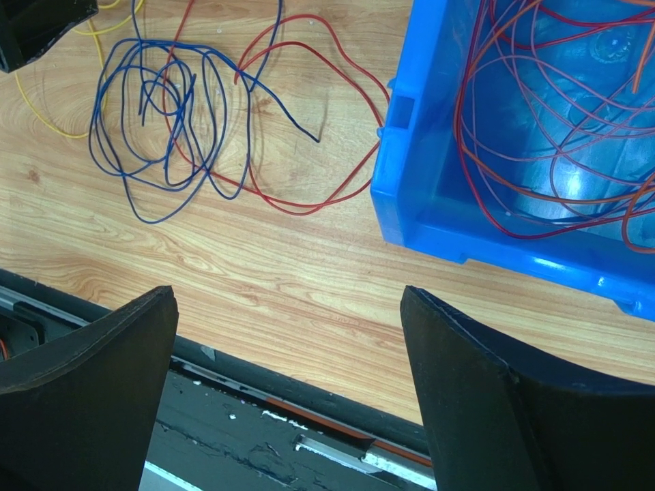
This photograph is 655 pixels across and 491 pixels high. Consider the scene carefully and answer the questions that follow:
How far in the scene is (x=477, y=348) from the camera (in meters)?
0.091

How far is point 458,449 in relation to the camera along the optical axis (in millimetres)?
101

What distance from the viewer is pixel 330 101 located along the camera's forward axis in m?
0.283

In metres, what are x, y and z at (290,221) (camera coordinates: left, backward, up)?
(0.027, -0.314, 0.017)

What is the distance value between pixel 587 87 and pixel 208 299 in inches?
11.47

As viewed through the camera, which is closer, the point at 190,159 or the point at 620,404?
the point at 620,404

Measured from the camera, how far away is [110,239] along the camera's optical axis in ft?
1.268

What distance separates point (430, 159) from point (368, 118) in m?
0.074

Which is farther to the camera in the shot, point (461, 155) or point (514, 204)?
point (514, 204)

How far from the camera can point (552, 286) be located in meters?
0.265

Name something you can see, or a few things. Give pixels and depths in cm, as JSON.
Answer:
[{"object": "blue bin", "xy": [432, 219], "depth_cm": 23.2}]

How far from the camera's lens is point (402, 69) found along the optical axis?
0.158 meters

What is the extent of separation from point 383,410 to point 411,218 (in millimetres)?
174

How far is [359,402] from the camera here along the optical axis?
1.088 feet

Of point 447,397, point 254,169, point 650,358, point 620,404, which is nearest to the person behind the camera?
point 620,404

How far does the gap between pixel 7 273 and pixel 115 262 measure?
186 mm

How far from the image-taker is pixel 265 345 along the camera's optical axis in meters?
0.351

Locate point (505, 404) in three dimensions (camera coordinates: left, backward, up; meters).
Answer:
(-0.031, -0.079, -0.027)
